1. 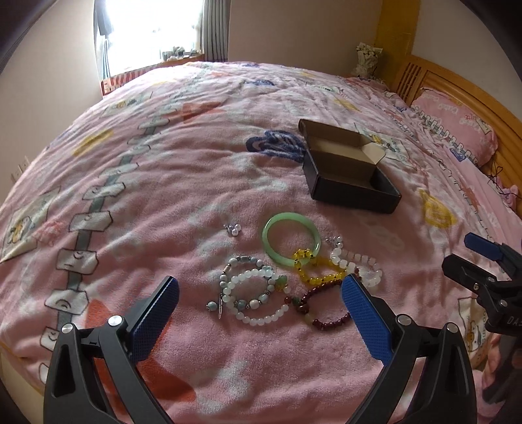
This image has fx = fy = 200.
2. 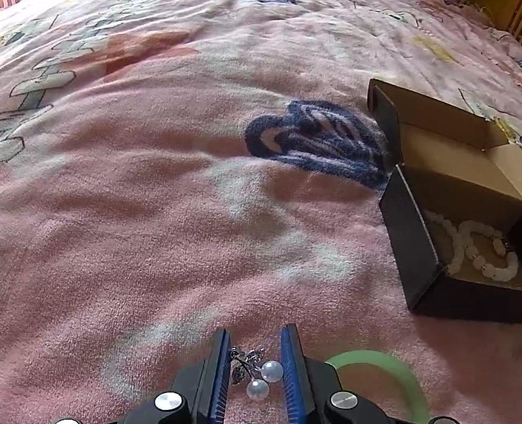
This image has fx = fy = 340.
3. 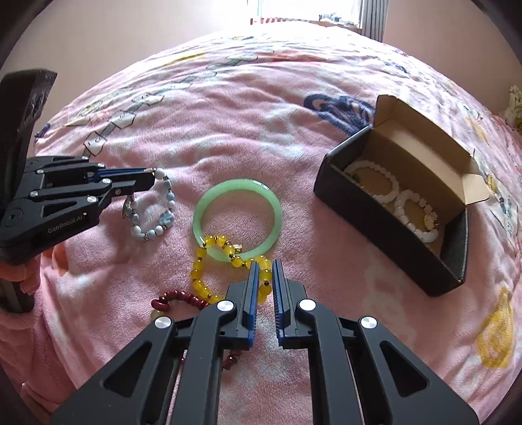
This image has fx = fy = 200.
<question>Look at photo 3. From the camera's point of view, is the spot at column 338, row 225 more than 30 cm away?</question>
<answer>No.</answer>
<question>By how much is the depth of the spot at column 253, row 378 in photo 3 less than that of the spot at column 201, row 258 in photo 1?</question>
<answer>11.5 cm.</answer>
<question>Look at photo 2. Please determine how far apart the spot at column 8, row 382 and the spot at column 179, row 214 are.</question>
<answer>14.3 cm.</answer>
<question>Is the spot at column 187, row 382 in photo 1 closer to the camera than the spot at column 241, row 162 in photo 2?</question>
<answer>Yes.</answer>
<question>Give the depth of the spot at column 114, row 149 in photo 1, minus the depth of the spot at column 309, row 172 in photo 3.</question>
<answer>14.6 cm.</answer>
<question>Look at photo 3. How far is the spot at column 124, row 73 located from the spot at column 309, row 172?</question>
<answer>68.5 cm.</answer>
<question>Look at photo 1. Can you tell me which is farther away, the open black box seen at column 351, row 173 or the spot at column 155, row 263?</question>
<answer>The open black box seen at column 351, row 173.</answer>
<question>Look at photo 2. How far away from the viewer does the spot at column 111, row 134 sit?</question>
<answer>24.7 cm.</answer>
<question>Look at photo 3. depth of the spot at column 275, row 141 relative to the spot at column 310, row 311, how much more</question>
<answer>14.1 cm.</answer>
